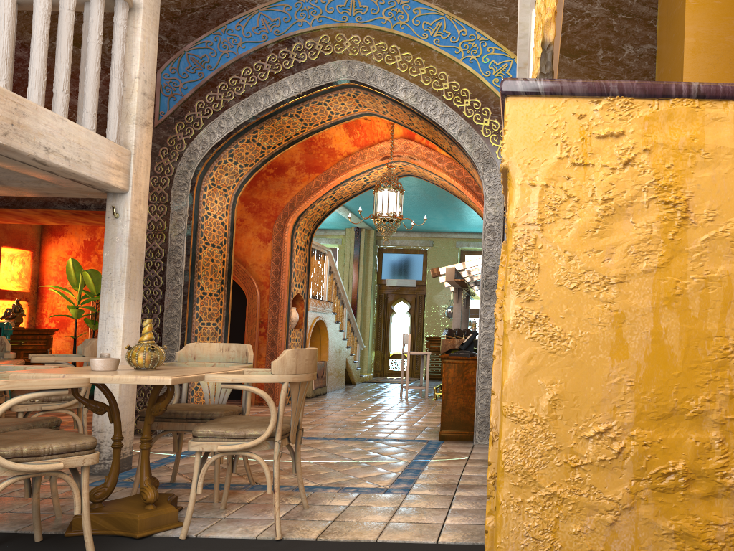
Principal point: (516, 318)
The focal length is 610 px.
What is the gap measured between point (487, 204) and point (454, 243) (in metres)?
11.3

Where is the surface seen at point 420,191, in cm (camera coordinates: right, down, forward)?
(-210, -279, 1333)

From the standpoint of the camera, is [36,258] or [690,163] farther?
[36,258]

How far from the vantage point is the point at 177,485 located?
501 cm

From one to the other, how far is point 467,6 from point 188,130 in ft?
12.3

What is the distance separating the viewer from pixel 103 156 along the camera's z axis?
5.02 metres

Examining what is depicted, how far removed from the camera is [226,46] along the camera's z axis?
24.8 ft

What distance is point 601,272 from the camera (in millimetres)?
1650

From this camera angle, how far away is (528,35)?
330cm

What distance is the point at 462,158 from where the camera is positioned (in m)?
8.05

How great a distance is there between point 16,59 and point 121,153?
4086mm

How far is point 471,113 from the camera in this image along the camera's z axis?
7537mm

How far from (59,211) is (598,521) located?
28.3 ft

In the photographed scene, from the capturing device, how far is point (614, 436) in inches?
64.3

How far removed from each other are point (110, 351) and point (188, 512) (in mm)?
2379

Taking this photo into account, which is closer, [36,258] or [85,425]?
[85,425]

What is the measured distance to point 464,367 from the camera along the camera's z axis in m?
7.52

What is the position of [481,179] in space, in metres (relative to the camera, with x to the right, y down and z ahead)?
(-0.43, -1.72, 7.51)

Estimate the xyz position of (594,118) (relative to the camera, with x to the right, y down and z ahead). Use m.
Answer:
(0.21, -0.55, 1.67)

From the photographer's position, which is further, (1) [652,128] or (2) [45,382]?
(2) [45,382]

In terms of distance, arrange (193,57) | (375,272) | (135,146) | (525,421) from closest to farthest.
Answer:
1. (525,421)
2. (135,146)
3. (193,57)
4. (375,272)

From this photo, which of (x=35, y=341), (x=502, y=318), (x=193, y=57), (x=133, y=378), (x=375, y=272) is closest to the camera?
(x=502, y=318)

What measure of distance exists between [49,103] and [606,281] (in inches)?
348
